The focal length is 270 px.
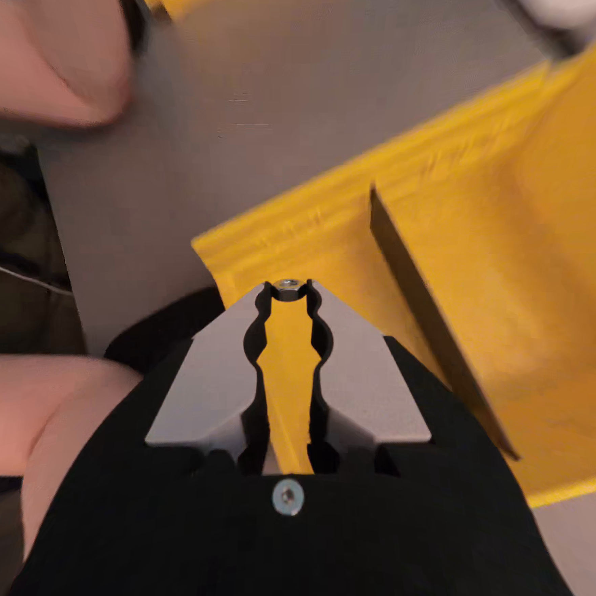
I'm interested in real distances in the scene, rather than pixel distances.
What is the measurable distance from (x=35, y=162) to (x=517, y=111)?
0.680 meters

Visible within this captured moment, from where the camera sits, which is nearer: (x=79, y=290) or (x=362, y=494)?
(x=362, y=494)

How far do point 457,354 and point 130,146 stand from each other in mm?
439

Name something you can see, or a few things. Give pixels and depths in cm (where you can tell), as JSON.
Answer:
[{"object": "yellow bin", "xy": [496, 262], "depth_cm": 24.7}, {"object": "small hex nut", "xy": [286, 293], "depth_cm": 13.9}, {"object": "dark divider", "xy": [425, 315]}]

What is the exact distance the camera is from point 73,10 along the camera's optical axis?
255 mm

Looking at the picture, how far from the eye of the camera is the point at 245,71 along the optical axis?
34.3cm

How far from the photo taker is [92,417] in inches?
7.95

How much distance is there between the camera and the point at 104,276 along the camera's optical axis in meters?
0.334

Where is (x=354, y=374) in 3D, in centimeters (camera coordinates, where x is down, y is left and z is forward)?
(2.3, -1.6, 8.0)

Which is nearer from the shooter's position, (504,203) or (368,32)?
(504,203)

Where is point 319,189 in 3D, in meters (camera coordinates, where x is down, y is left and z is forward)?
(-0.072, -0.014, 0.187)

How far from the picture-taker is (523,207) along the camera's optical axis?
25.1 centimetres

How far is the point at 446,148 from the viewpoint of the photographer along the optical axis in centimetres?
19.7

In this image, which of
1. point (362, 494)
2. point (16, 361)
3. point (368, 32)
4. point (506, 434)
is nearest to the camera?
point (362, 494)

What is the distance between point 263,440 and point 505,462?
0.776 ft

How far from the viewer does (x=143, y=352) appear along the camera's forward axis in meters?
0.285

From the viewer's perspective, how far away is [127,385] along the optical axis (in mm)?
234

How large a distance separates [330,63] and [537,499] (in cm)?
41.6
